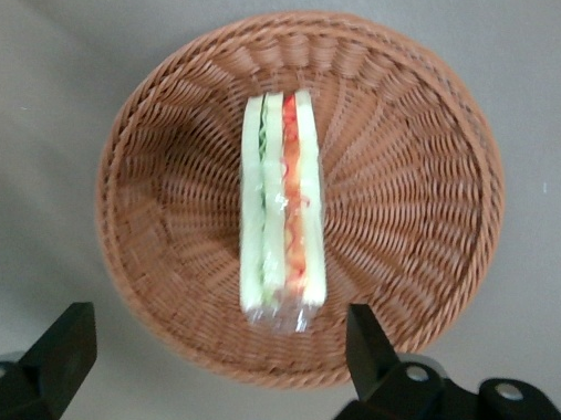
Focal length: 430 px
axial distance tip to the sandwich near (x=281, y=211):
0.104 metres
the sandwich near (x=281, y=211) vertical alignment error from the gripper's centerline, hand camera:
up 0.011 metres
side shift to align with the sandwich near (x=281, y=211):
right 0.028 metres
